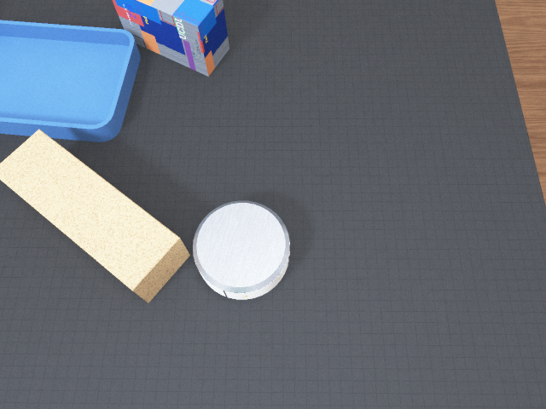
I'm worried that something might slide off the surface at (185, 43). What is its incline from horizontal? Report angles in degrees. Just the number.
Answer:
90
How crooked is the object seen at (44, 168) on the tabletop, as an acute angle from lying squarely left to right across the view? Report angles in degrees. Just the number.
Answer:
38
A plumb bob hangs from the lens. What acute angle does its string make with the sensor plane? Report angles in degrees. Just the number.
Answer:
67
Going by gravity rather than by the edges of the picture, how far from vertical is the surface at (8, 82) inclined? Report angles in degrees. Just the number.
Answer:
90
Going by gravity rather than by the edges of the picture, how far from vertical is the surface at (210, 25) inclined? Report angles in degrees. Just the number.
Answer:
0
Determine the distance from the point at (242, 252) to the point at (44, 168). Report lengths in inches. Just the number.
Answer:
8
